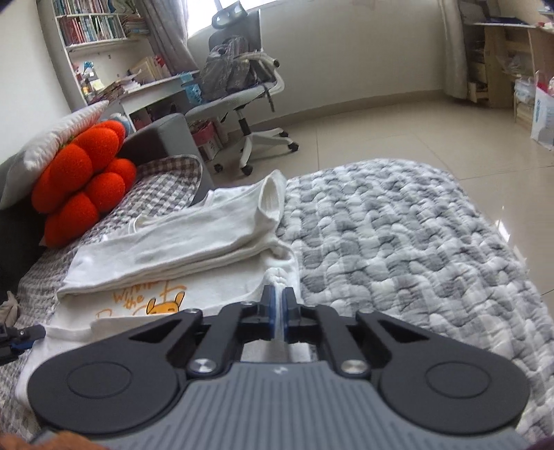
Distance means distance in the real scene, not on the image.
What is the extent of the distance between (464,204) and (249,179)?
1.29 m

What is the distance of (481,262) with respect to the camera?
0.516ft

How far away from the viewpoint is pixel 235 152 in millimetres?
1875

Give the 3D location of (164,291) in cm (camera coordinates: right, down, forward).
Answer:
(-11.6, 6.3, 23.9)

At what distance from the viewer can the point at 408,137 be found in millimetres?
1294

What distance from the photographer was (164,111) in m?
1.72

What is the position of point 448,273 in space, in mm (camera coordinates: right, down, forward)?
(126, 32, 159)

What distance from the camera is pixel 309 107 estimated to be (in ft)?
6.58

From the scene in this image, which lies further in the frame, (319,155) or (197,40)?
(197,40)

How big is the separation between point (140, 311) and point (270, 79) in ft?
4.97

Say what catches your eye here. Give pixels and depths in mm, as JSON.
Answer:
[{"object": "grey-and-white quilted bedspread", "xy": [398, 242], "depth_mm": 199}, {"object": "orange segmented plush cushion", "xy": [81, 181], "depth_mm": 524}]

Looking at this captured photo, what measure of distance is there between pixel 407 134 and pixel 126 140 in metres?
1.44

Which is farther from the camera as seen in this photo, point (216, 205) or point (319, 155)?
point (319, 155)

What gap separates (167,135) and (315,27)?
167.9 centimetres

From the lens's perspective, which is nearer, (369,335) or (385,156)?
(369,335)

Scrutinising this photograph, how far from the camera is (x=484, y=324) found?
118 millimetres

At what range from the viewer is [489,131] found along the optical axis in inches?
43.22

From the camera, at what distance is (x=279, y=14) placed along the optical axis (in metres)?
1.51
